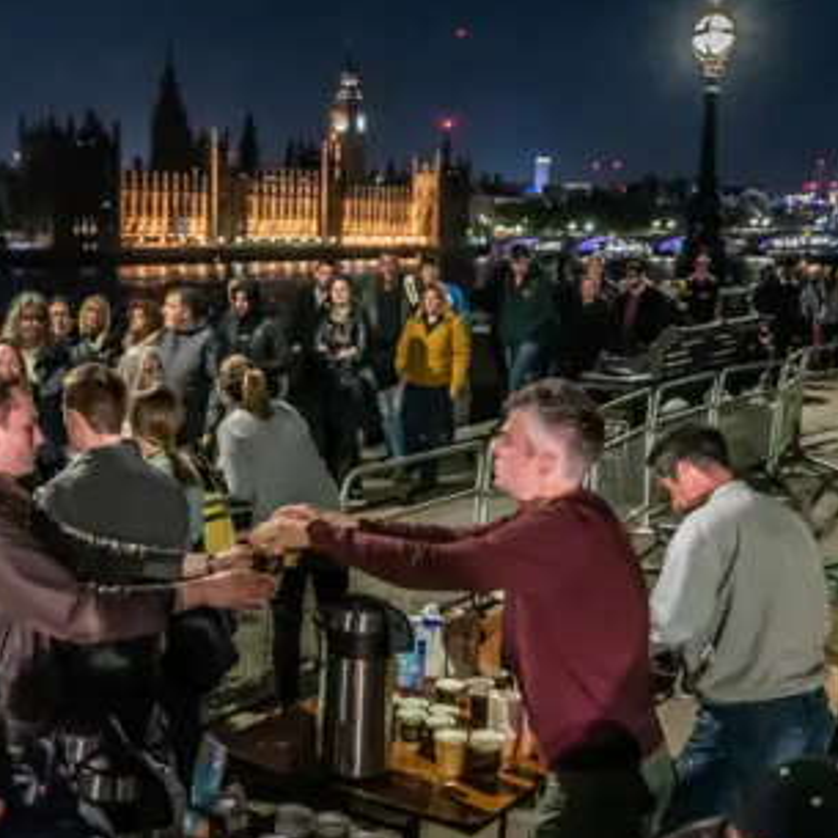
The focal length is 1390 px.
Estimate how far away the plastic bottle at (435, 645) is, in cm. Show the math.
Edges: (429, 603), (438, 678)
Real size ≈ 27.1 cm
Size in pixels = √((438 - 429)² + (678 - 603)²) = 76 px
Depth = focal length × real size / size in pixels = 1390 × 27.1 / 76 = 495.6 cm
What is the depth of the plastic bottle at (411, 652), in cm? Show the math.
Edges: (411, 623), (411, 689)
Real size ≈ 23.2 cm
Size in pixels = 689 - 623 = 66 px
Depth = focal length × real size / size in pixels = 1390 × 23.2 / 66 = 488.6 cm
